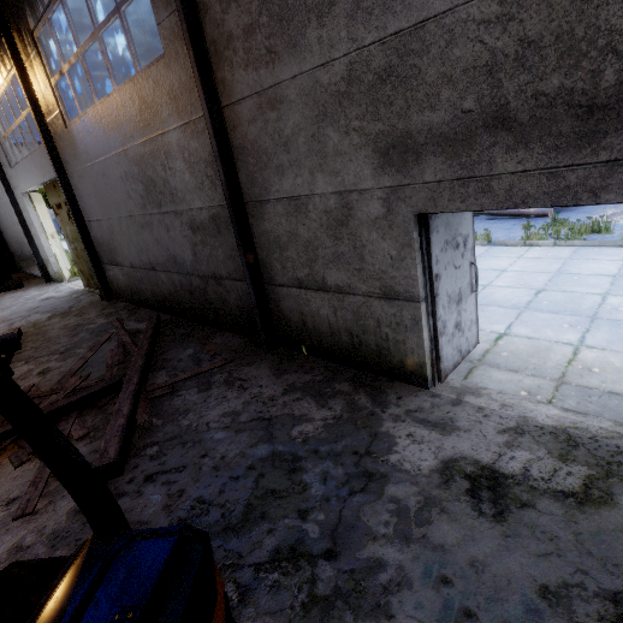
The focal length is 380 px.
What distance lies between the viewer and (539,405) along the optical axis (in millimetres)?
4233

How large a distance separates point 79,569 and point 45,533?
2599 millimetres

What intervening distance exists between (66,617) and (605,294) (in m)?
7.98

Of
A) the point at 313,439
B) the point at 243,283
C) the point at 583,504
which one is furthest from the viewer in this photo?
the point at 243,283

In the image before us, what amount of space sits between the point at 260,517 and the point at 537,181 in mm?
3780

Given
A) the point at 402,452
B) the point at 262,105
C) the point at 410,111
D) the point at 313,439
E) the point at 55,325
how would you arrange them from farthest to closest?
1. the point at 55,325
2. the point at 262,105
3. the point at 313,439
4. the point at 402,452
5. the point at 410,111

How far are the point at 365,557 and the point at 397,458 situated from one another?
106cm

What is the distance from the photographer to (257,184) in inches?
218

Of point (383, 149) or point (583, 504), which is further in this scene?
point (383, 149)

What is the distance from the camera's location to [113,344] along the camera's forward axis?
335 inches

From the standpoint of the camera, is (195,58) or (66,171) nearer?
(195,58)

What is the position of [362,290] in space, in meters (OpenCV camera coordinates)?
(0.66, -0.28, 4.93)

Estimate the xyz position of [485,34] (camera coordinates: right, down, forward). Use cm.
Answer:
(138, -220, 298)

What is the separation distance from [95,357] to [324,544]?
21.9 feet

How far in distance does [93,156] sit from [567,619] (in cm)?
1118

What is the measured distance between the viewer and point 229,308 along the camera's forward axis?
751 cm

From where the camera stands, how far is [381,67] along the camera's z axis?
12.0 ft

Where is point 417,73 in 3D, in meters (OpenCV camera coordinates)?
(0.98, -2.17, 3.45)

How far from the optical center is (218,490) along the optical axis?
156 inches

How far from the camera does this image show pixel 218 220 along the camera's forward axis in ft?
21.7

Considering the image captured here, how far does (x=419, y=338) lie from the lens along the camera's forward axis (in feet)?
15.1

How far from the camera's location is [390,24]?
3.44 meters
